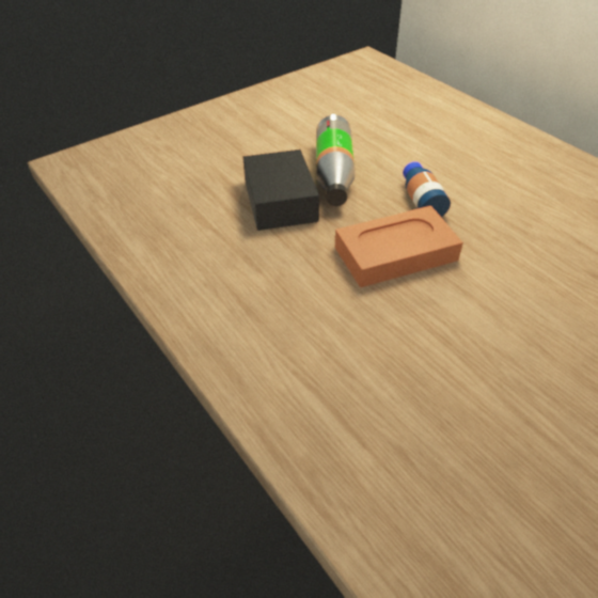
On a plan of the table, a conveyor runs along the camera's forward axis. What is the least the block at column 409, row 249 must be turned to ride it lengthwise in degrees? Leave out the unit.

70

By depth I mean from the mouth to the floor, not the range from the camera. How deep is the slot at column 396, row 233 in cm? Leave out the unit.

0.4

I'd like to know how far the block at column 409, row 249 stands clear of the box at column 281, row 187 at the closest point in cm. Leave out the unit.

5.6

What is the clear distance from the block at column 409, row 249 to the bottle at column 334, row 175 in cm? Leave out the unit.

6.0

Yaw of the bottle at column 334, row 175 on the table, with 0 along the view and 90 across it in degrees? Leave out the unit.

2

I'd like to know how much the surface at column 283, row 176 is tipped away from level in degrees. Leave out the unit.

0

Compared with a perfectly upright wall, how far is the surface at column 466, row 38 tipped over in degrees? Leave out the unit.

0

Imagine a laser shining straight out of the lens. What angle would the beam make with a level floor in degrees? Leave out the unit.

46

